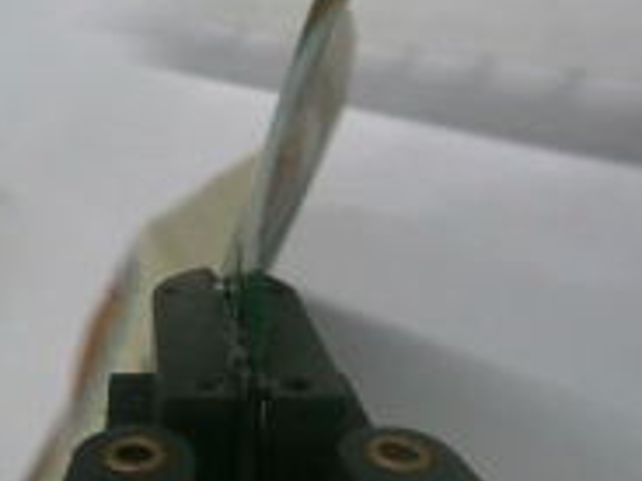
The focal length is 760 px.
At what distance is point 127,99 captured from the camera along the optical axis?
11.90 inches

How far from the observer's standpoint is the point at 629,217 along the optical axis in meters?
0.192

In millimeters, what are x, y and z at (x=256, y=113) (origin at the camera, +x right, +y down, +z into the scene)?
(-23, -43, 264)

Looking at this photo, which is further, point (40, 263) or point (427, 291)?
point (40, 263)

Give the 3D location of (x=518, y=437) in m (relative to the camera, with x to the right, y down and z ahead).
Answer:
(0.041, 0.043, 0.174)

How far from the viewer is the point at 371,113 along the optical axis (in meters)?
0.243

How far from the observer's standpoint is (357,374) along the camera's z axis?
197 millimetres

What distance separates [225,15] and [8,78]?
13.5cm

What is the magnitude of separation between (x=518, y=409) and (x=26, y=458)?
5.76 inches

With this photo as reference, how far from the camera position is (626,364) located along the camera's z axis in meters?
0.175

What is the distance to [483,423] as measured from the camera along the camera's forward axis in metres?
0.179

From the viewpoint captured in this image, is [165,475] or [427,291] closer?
[165,475]

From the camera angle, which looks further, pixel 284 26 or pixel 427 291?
pixel 284 26

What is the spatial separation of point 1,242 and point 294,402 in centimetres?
24.5

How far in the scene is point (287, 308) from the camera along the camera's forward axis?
0.354 ft

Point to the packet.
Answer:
(305,116)

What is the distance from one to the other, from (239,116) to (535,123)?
0.099 m

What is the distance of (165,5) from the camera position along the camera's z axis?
1.063ft
